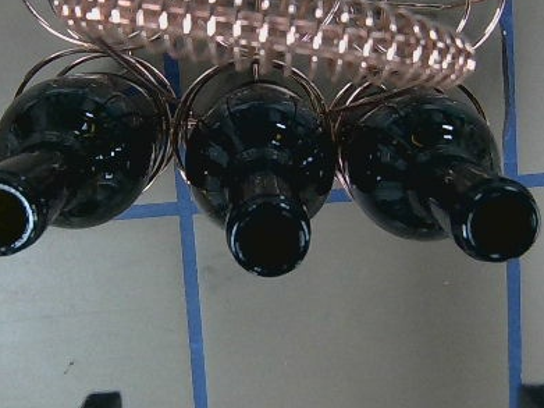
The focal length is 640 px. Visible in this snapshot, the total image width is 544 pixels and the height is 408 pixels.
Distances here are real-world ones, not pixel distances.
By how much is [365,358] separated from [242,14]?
28.6 cm

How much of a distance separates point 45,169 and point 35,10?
253 mm

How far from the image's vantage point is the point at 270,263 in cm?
21.2

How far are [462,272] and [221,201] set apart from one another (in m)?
0.264

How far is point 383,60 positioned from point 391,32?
15 millimetres

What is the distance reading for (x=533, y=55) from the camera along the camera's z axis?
1.479 feet

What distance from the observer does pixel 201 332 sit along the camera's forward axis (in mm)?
481

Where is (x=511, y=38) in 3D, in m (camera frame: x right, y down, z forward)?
(0.169, -0.117, 0.448)

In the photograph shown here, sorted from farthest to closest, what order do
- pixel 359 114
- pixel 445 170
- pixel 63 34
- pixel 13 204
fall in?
1. pixel 63 34
2. pixel 359 114
3. pixel 445 170
4. pixel 13 204

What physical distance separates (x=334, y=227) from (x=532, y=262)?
0.491 feet

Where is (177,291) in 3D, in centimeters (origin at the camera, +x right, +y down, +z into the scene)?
(-6.9, 6.4, 47.4)

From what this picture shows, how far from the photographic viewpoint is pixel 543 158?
1.527 feet

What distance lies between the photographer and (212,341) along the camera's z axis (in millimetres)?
482

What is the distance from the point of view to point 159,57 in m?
0.441

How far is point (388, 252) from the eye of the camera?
1.556 feet

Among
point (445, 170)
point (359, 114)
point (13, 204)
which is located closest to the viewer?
point (13, 204)

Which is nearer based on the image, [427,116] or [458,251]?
[427,116]

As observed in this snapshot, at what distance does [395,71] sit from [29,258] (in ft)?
0.970

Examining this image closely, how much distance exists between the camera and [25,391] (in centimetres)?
48.4

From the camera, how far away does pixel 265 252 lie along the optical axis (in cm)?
21.1

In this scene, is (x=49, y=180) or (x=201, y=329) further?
(x=201, y=329)

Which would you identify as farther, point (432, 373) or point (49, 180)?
point (432, 373)

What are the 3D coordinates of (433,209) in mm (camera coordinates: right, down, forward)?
(61, 2, 245)
